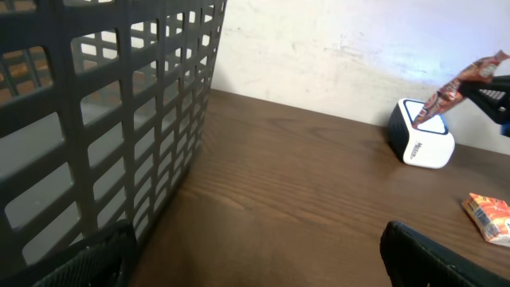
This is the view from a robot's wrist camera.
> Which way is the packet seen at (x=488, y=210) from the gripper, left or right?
Right.
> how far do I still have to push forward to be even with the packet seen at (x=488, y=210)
0.209 m.
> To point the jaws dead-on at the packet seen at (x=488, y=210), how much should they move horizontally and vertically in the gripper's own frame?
Right: 0.321 m; down: 0.166 m.
